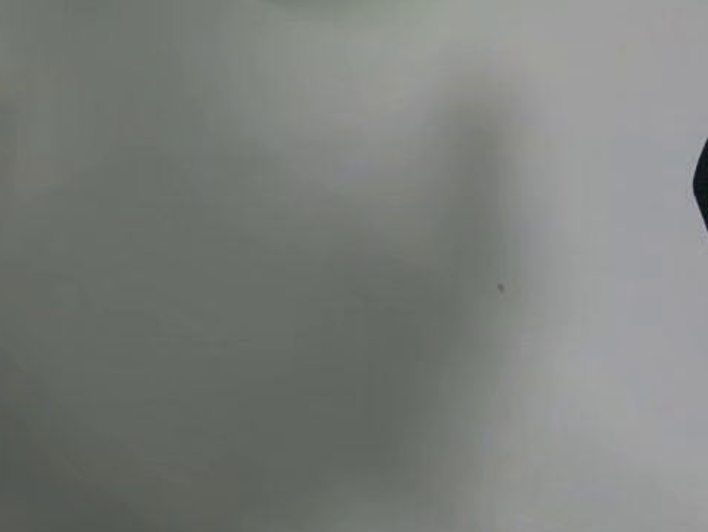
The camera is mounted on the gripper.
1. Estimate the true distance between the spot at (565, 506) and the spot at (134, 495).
8.2 centimetres
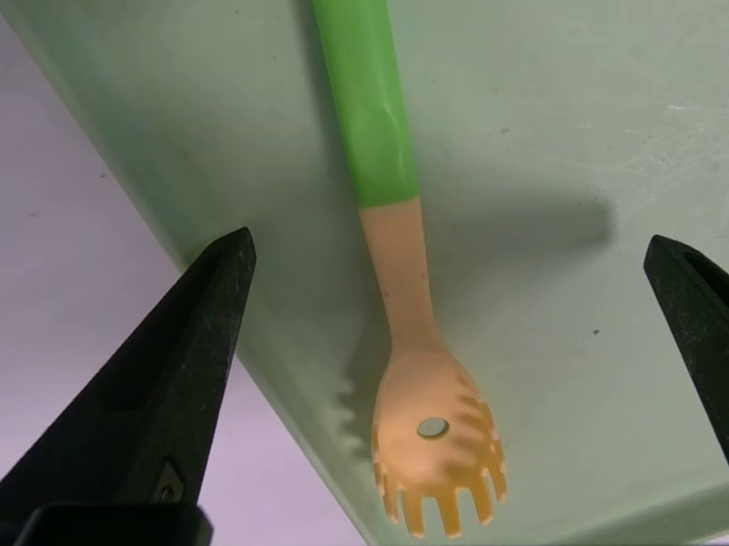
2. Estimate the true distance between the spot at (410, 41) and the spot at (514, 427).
11.3 centimetres
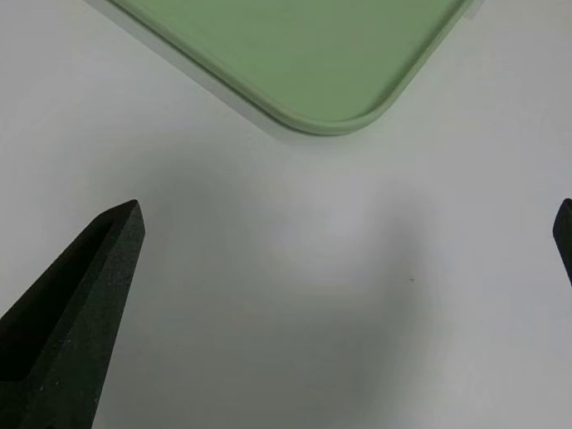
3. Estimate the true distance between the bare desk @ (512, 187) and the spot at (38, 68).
20.1 centimetres
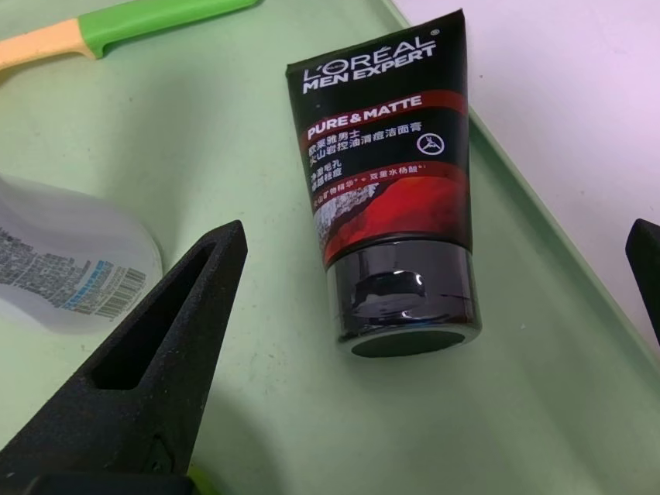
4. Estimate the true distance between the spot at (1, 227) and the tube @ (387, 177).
10.1 centimetres
